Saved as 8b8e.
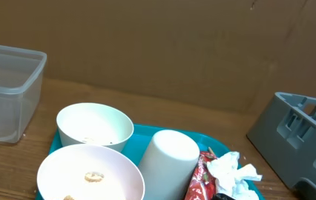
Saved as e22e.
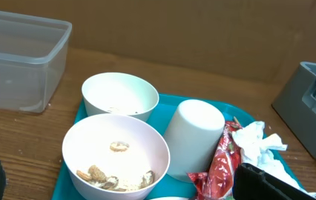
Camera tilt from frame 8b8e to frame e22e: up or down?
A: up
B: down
B: down
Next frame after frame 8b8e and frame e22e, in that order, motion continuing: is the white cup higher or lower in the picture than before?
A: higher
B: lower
A: higher
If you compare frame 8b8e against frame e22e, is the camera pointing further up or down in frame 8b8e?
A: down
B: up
B: up
